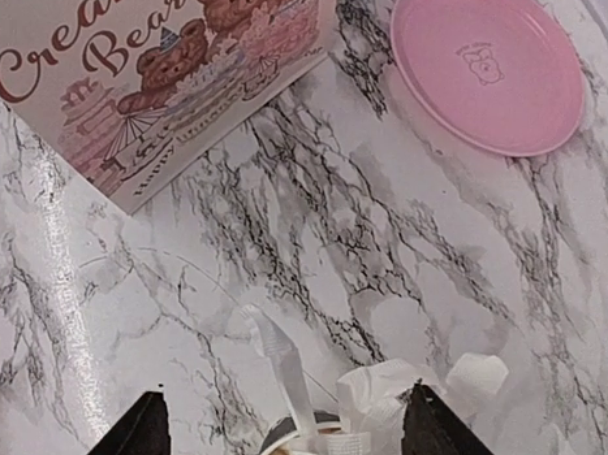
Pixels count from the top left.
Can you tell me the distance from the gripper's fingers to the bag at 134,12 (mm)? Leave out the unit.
162

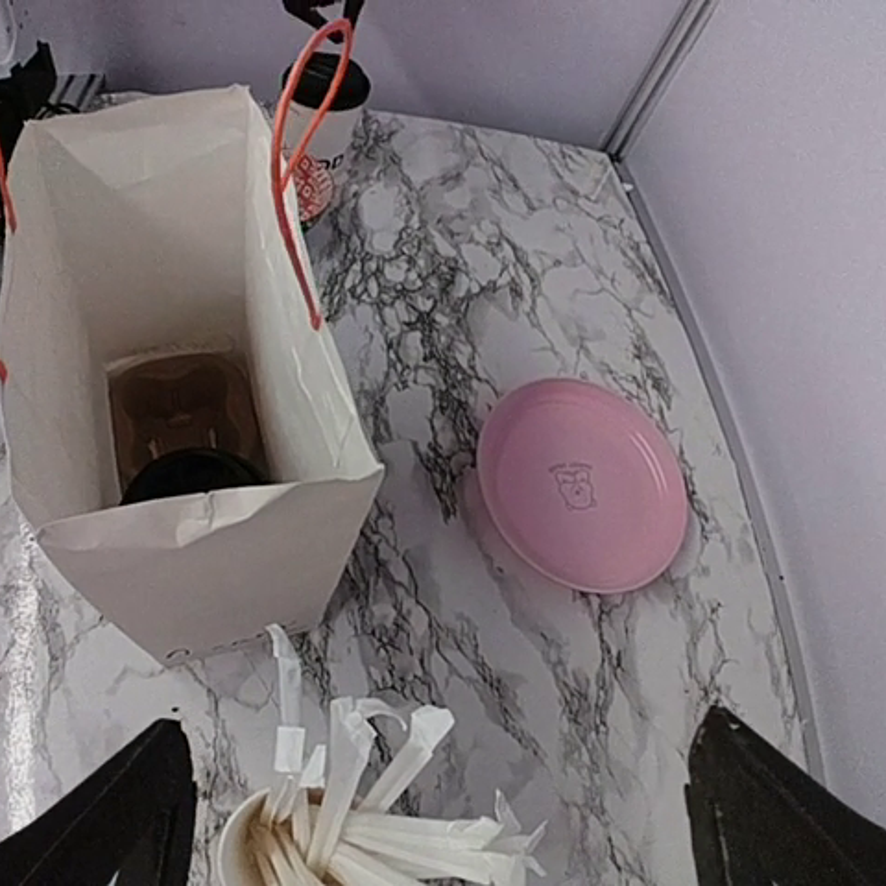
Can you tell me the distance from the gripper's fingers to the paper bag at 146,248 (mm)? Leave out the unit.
319

